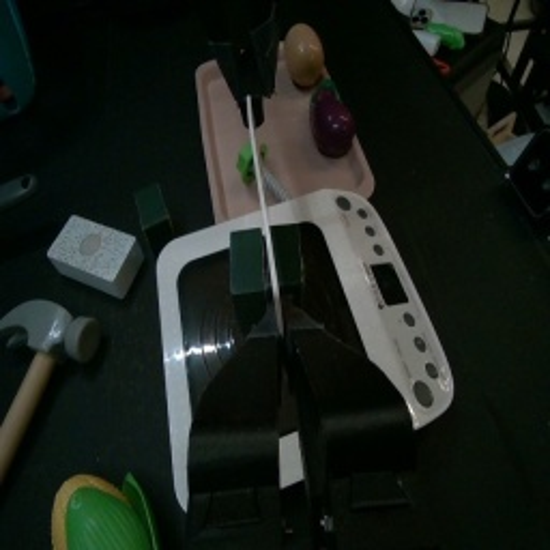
What distance is the point at (151, 241) from the camera at in cm? Digits only.
28.9
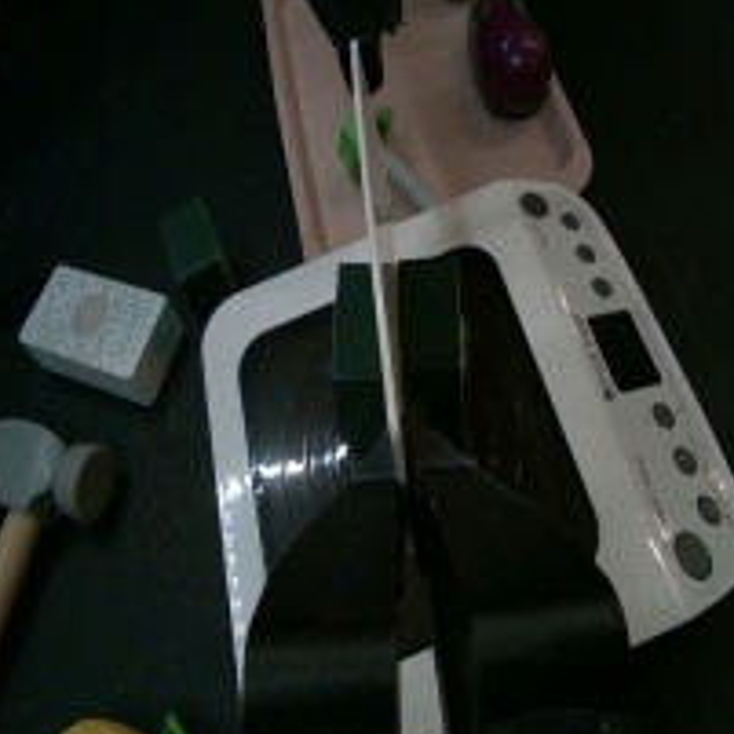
What distance is the point at (586, 505) from the camera at in cm? Digits only.
19.6
